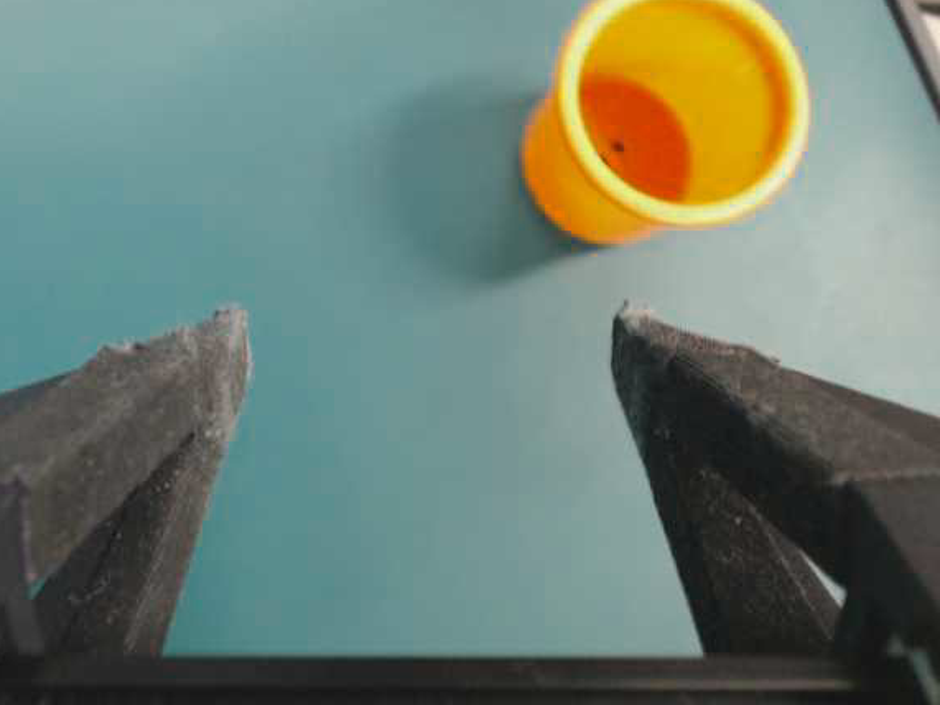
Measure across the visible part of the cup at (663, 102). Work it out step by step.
Physical size ~ 7.3 cm
Opposite edges: (525, 129), (806, 75)
Apparent size = sqrt((806 - 525)**2 + (129 - 75)**2) = 286 px
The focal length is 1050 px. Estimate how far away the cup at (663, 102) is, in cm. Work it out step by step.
Depth = focal length * physical size / apparent size = 1050 * 7.3 / 286 = 26.8 cm
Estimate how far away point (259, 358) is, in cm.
27.7
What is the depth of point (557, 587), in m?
0.279
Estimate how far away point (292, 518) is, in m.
0.272
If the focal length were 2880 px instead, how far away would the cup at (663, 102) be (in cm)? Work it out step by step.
Depth = focal length * physical size / apparent size = 2880 * 7.3 / 286 = 73.5 cm
